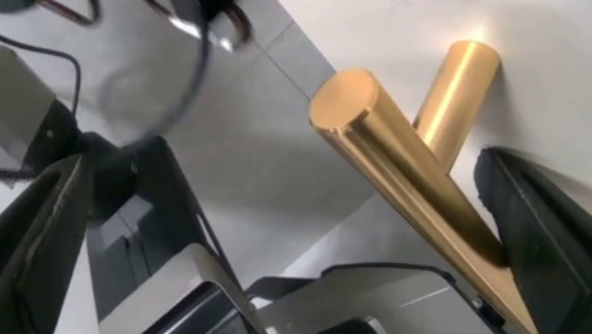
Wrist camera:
1. If you measured straight from pixel x=163, y=114 to pixel x=413, y=298 with a ruler, what would you get?
1: 0.401 m 2: 0.797 m 3: 0.202 m
1
2. Which is nearest the camera out of pixel x=249, y=65 and pixel x=381, y=306?
1: pixel x=249, y=65 2: pixel x=381, y=306
2
3. Is pixel x=482, y=315 or is pixel x=163, y=114 the farther one from the camera?
1: pixel x=163, y=114 2: pixel x=482, y=315
1
4. What is the Euclidean distance between pixel x=295, y=64 and pixel x=249, y=65?
1: 0.169 m 2: 0.066 m 3: 0.270 m 4: 0.105 m
2
5. How far away from the viewer does pixel x=283, y=37 sit?
1: 0.672 m 2: 6.119 m 3: 1.404 m 4: 2.931 m
1
6. How far does pixel x=295, y=64 lie from the point of view of this shot?
1: 0.703 m 2: 1.116 m
1
